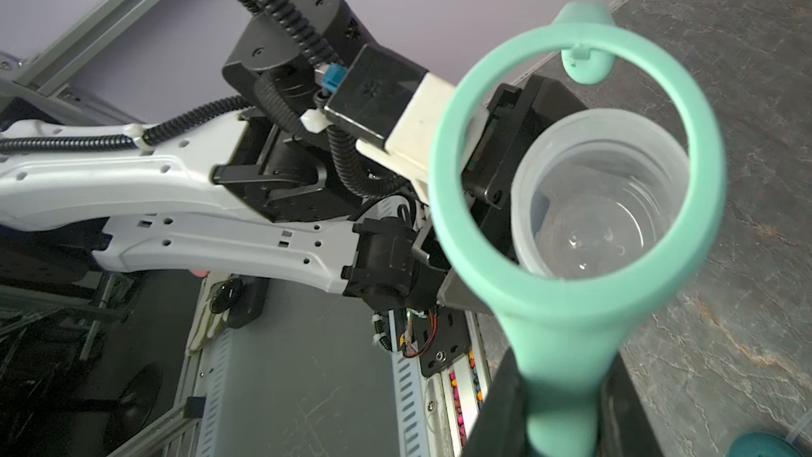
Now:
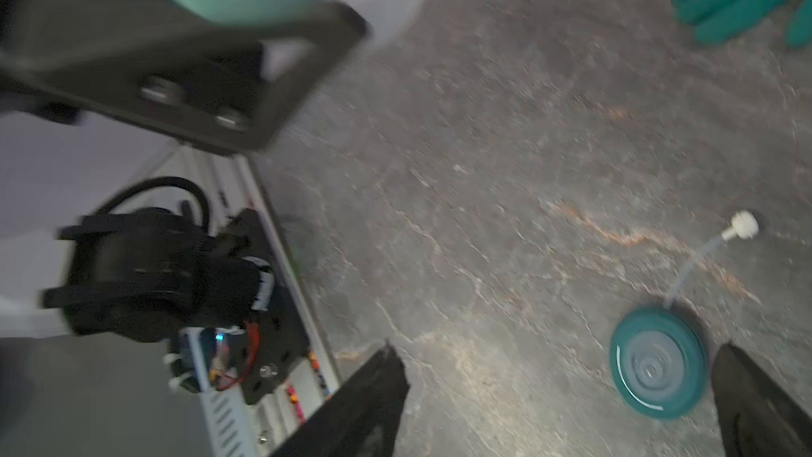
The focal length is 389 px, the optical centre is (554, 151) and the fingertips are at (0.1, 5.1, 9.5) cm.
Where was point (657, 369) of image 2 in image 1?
out of view
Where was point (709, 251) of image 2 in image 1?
out of view
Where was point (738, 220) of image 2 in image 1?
out of view
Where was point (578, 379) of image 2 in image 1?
out of view
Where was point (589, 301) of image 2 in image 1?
[711, 403]
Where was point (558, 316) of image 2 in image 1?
[680, 405]
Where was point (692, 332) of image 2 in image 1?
out of view
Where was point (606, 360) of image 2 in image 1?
out of view
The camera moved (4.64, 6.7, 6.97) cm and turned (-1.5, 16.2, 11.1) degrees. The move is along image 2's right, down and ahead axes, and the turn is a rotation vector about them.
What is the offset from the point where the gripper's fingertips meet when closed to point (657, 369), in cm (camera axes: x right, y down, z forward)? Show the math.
Match in image 1: out of view, so can't triangulate
Depth ≈ 26.6 cm
Right of the camera ≈ 7.1 cm
Down from the camera ≈ 13.9 cm
From the fingertips = (right, down, depth) − fingertips = (7.1, 13.9, 26.6) − (0.1, 5.1, 9.5) = (7.0, 8.8, 17.1) cm
Between the fingers? no
